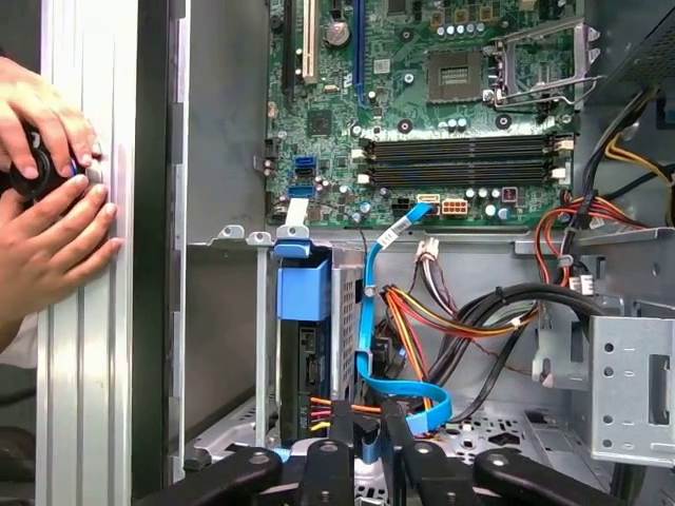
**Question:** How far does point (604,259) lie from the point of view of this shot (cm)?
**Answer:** 25.2 cm

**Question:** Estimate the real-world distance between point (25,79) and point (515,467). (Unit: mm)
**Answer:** 486 mm

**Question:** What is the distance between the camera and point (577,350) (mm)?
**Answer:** 267 mm

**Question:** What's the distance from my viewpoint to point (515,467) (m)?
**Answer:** 0.100 m

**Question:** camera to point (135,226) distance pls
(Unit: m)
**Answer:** 0.214 m

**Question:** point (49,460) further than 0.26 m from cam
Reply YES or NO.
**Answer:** YES

